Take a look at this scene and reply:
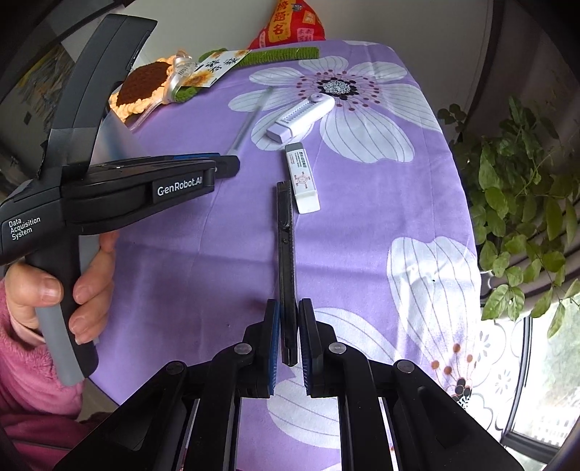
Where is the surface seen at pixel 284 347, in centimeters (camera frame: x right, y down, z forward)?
(-0.2, 5.9, 12.2)

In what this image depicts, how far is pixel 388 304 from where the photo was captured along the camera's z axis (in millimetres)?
123

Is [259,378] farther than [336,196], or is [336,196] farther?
[336,196]

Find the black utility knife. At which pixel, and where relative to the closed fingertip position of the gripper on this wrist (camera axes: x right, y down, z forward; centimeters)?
[286, 254], offset (-0.2, -3.2, 1.2)

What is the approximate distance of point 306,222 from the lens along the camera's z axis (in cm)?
15.4

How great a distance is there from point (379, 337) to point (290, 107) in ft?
0.77

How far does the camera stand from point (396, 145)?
165 mm

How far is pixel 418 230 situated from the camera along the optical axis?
0.14 meters

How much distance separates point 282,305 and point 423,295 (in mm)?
89

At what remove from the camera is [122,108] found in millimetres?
255

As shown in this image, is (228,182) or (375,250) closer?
(375,250)

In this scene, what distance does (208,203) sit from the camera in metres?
0.18

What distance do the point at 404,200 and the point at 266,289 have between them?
4.59 inches

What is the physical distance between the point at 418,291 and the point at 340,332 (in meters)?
0.06

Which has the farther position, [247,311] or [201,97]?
[201,97]

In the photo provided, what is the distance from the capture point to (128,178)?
0.07m

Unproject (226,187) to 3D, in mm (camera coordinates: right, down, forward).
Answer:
(-53, -51, 182)

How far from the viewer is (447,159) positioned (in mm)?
150
